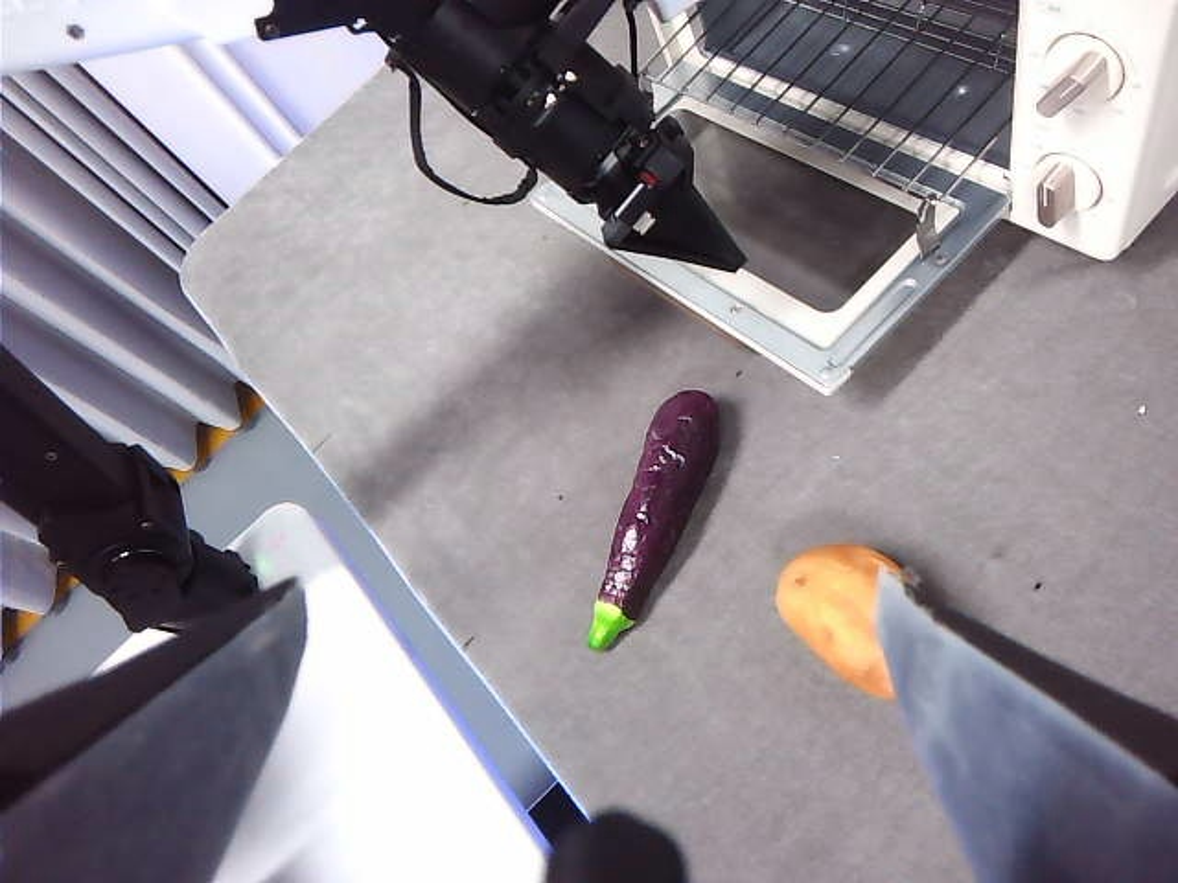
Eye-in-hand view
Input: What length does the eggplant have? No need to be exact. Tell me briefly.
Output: Approximately 6 in.
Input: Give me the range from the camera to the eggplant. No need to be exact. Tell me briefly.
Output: Around 19 in.
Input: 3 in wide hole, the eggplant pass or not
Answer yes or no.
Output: Yes
